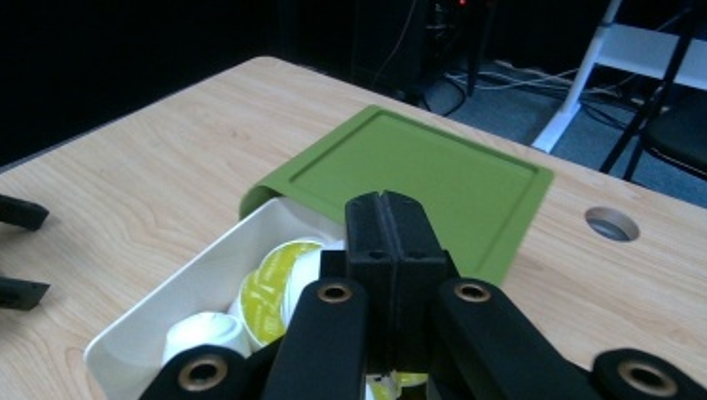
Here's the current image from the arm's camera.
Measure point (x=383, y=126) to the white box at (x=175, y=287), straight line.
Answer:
6.9 inches
